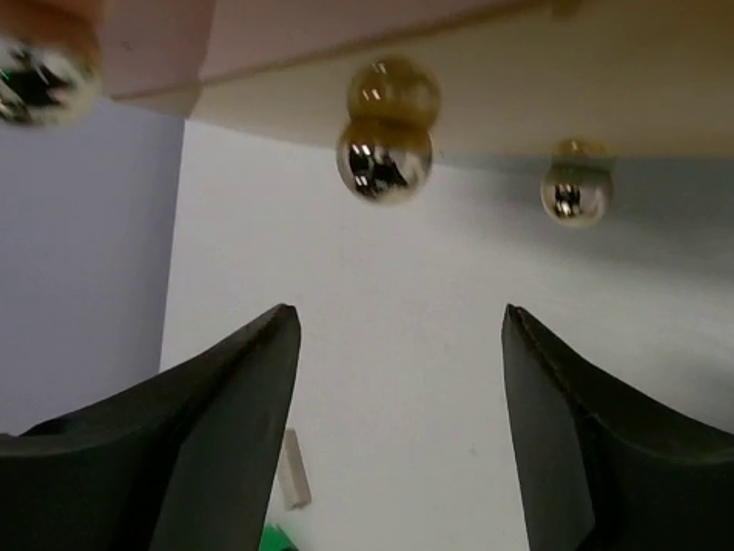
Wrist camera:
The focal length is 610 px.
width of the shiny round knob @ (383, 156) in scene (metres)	0.022
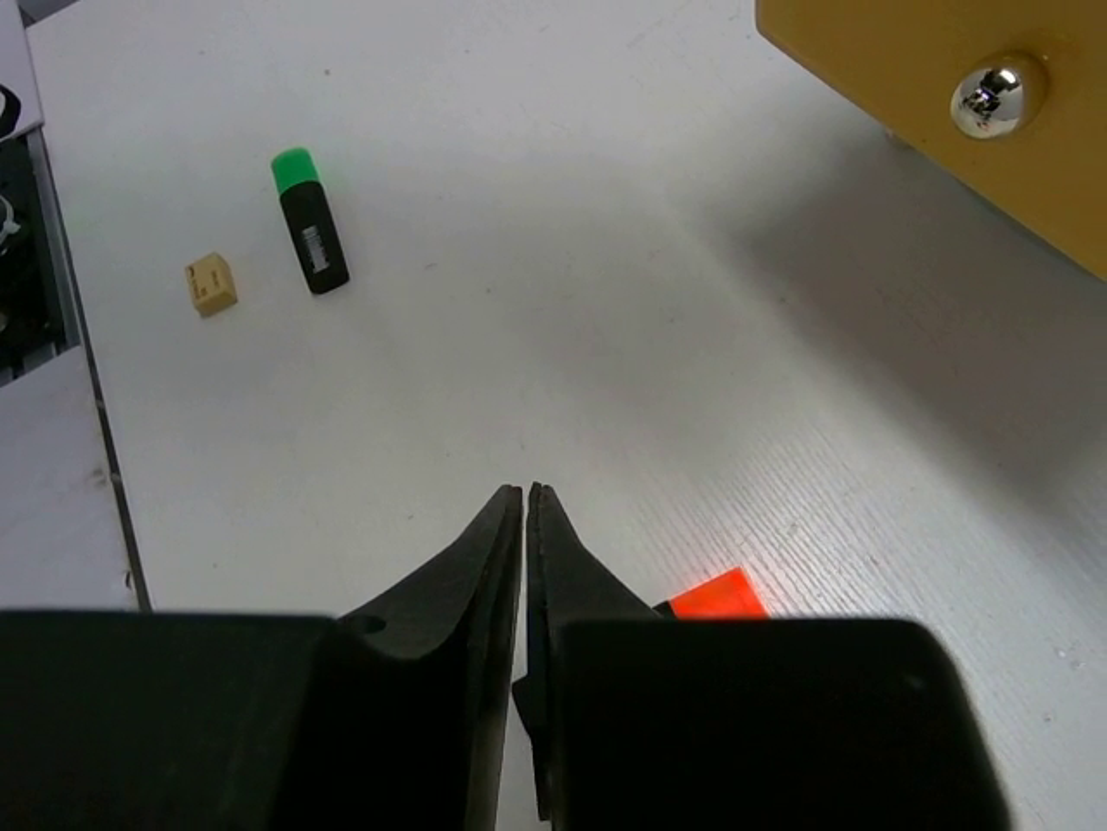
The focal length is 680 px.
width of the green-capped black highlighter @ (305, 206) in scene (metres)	0.025
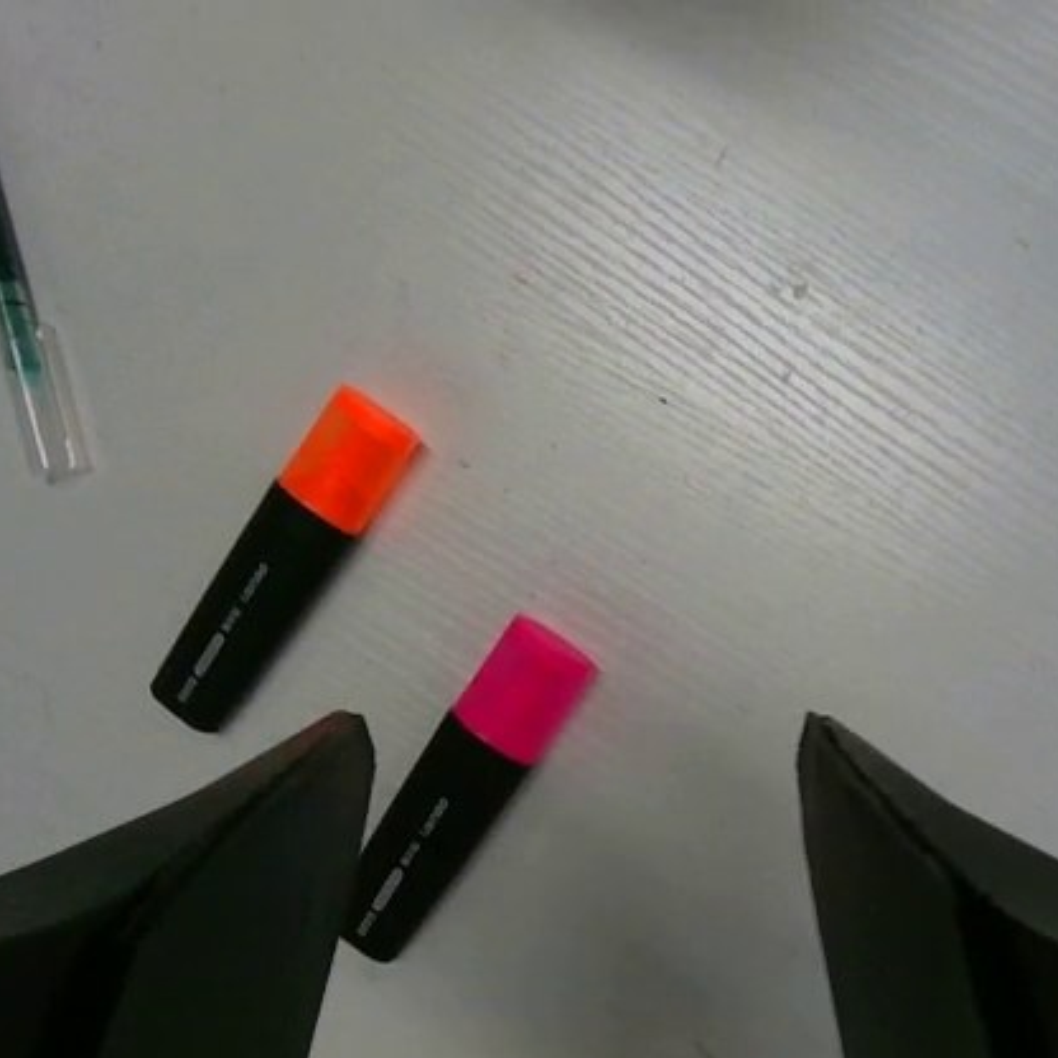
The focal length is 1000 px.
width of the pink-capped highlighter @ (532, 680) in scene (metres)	0.026
